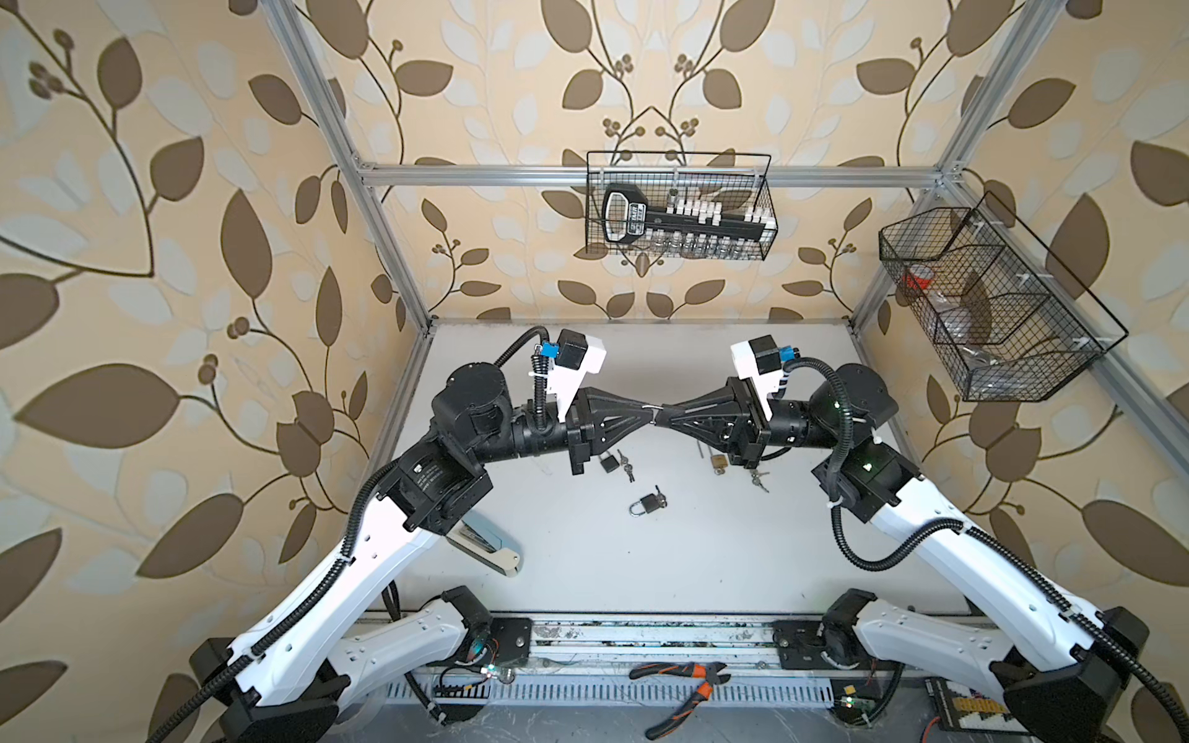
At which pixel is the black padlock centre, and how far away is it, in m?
(653, 501), 0.906 m
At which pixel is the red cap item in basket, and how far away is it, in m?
(919, 275), 0.884 m
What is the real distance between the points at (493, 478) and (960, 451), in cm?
93.1
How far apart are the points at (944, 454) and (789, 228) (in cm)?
58.6
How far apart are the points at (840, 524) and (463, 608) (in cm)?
52.3
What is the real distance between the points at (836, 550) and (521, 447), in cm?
36.0
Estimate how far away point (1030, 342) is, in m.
0.713
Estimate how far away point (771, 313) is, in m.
1.252
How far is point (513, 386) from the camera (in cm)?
46.0
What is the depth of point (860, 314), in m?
1.214
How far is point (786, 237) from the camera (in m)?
1.064
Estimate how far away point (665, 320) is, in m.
1.270
